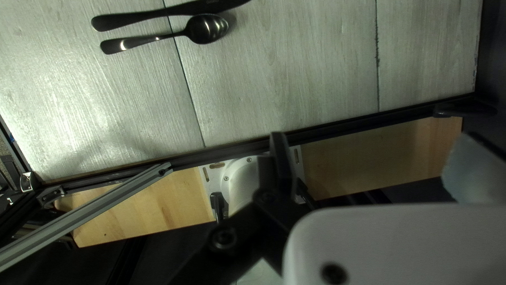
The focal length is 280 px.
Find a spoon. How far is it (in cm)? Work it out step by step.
Position in the image: (206, 29)
Endpoints: (100, 46), (228, 25)
Span in pixels = sqrt((228 - 100)^2 + (46 - 25)^2) = 130 px
Physical span ≈ 19.6 cm
Depth = focal length * physical span / span in pixels = 280 * 19.6 / 130 = 42.2 cm
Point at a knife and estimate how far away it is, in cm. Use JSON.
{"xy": [108, 22], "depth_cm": 41.1}
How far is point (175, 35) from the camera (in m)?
0.420
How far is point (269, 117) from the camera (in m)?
0.478
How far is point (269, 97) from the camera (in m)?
0.464
